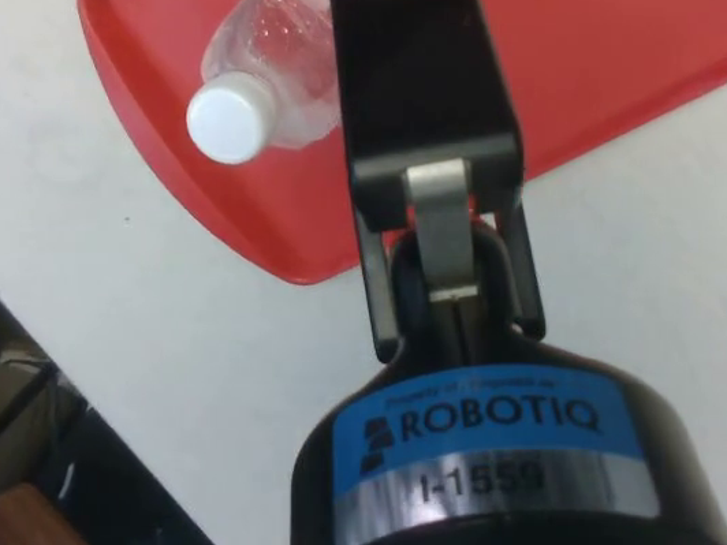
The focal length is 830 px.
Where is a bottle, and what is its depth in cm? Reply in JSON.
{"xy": [268, 70], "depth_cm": 33.6}
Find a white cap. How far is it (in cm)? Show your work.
Pixel: (231, 111)
Endpoints: (232, 71), (232, 163)
Apparent size = 163 − 71 = 92 px
Physical size ≈ 3.4 cm
Depth = focal length × physical size / apparent size = 830 × 3.4 / 92 = 30.7 cm
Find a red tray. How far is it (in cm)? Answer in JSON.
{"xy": [618, 4], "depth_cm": 46.0}
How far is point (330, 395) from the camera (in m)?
0.658
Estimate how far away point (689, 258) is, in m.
0.521
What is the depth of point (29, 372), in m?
1.737
